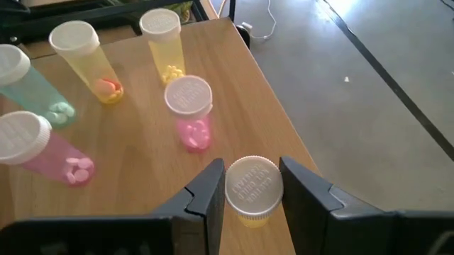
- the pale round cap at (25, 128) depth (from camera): 113 mm.
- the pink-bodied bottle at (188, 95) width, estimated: 21 mm.
